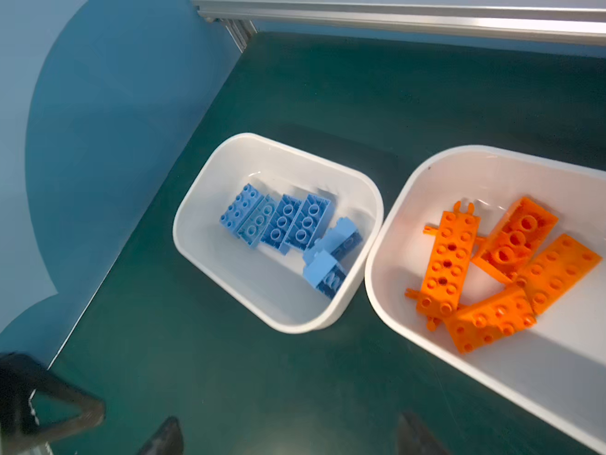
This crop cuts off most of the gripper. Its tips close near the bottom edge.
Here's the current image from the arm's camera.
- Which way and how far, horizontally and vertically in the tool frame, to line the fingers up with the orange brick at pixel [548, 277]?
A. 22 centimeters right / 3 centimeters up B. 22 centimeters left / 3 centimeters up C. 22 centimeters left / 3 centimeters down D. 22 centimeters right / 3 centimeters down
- D
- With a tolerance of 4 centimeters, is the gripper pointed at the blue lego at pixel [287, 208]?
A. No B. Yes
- B
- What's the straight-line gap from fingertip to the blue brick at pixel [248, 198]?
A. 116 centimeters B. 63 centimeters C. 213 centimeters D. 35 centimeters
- D
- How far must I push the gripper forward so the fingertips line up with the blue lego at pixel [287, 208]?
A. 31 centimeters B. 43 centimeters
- A
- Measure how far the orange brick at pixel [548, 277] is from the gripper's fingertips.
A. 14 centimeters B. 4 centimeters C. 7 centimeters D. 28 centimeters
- D
